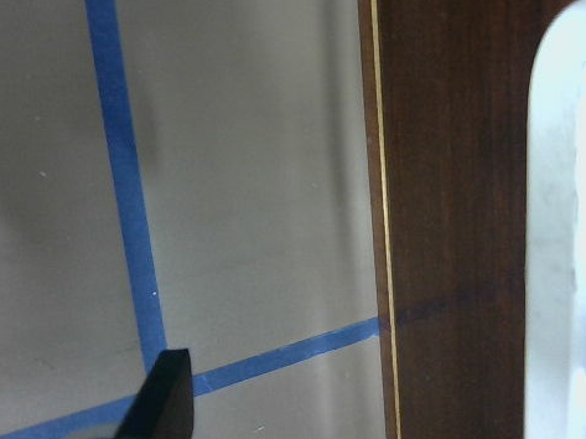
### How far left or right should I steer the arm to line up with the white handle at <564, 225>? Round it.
Right by 4 centimeters

